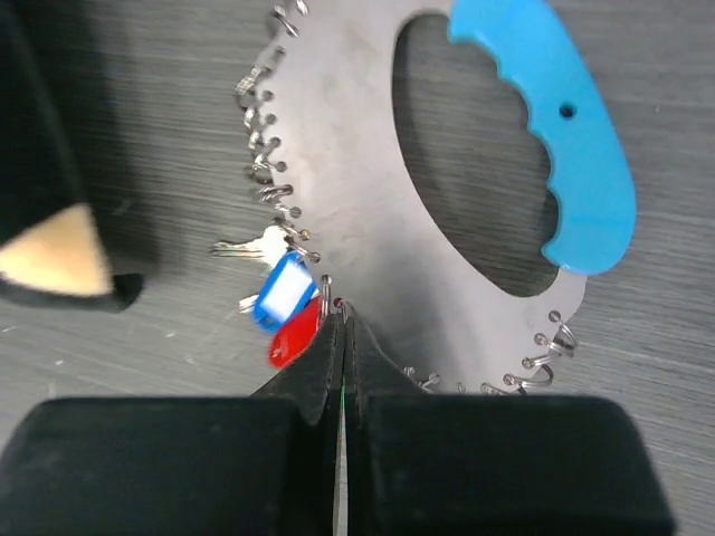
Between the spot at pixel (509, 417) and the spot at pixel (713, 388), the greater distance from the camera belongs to the spot at pixel (713, 388).
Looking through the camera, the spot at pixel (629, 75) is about sixteen centimetres away.
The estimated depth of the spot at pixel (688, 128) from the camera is sixteen centimetres.
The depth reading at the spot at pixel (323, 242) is eighteen centimetres.
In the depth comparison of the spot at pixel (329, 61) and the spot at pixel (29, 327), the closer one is the spot at pixel (329, 61).
